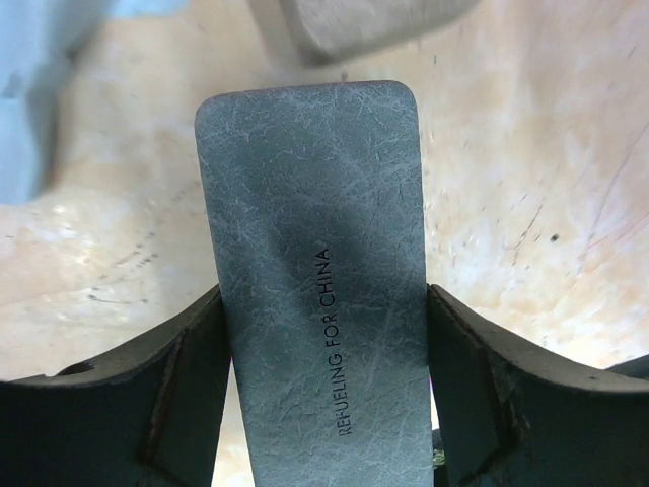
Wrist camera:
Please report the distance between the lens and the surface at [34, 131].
Maybe 137 millimeters.
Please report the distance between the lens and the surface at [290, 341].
Maybe 123 millimeters.
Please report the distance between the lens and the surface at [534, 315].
Maybe 210 millimeters.
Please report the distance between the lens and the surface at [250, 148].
Maybe 110 millimeters.
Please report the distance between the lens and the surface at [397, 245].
Maybe 122 millimeters.
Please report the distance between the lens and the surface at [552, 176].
Maybe 192 millimeters.
